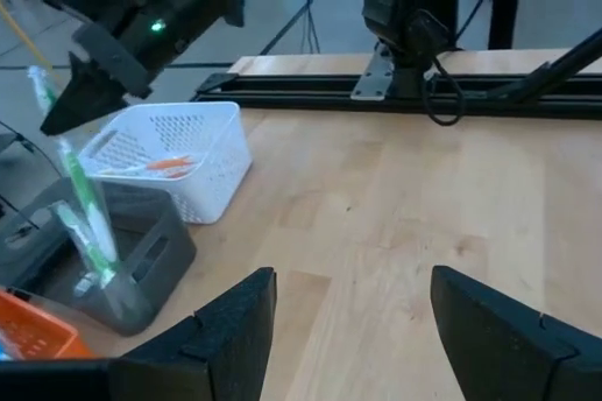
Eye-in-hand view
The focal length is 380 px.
Input: Is the orange bin @ (45, 337) sitting left or right of the fingertips? Tell me briefly.
Output: The answer is left.
Input: For the gripper to line up with the orange bin @ (45, 337), what vertical move in the gripper's frame is needed? Tell me briefly.
Output: Nudge it 19.5 centimetres down.
Input: Along the approach direction, how far must the gripper still advance to reach the orange bin @ (45, 337)? Tell me briefly.
Output: Around 22.0 centimetres forward.
